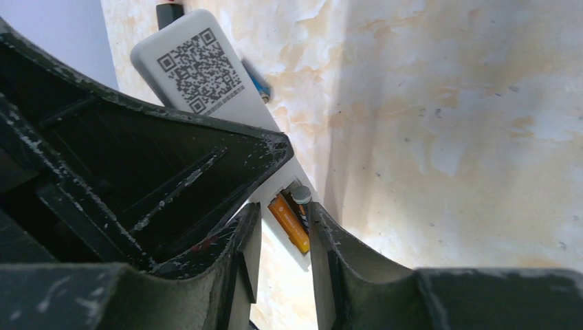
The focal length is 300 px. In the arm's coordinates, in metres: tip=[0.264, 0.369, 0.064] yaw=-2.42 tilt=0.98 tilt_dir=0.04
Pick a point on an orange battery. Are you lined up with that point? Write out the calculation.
Orange battery: pixel (278, 206)
Where the gripper would land if lowered straight down: (283, 207)
Gap right in the image ≈ -0.008 m
Gap up in the image ≈ -0.003 m
Image right, in the arm's axes = (cos(yaw), sin(yaw)) = (cos(-2.42), sin(-2.42)) = (-0.751, -0.661)
Image up, in the arm's axes = (-sin(yaw), cos(yaw)) = (0.661, -0.751)
Move = gap right × image right + gap up × image up = -0.008 × (-0.751, -0.661) + (-0.003) × (0.661, -0.751) = (0.004, 0.008) m
Target = tip + move = (0.264, 0.369) + (0.004, 0.008) = (0.268, 0.377) m
Length of the move = √(0.004² + 0.008²) = 0.009 m
Lined up (within 0.02 m)? 0.009 < 0.02, so yes
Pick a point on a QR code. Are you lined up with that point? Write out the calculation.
QR code: pixel (195, 64)
Where the gripper would land if lowered straight down: (283, 207)
Gap right in the image ≈ -0.014 m
Gap up in the image ≈ 0.068 m
Image right, in the arm's axes = (cos(yaw), sin(yaw)) = (cos(-2.42), sin(-2.42)) = (-0.751, -0.661)
Image up, in the arm's axes = (-sin(yaw), cos(yaw)) = (0.661, -0.751)
Move = gap right × image right + gap up × image up = -0.014 × (-0.751, -0.661) + 0.068 × (0.661, -0.751) = (0.055, -0.042) m
Target = tip + move = (0.264, 0.369) + (0.055, -0.042) = (0.319, 0.327) m
Length of the move = √(0.055² + (-0.042)²) = 0.069 m
Lined up (within 0.02 m)? 0.069 ≥ 0.02, so no
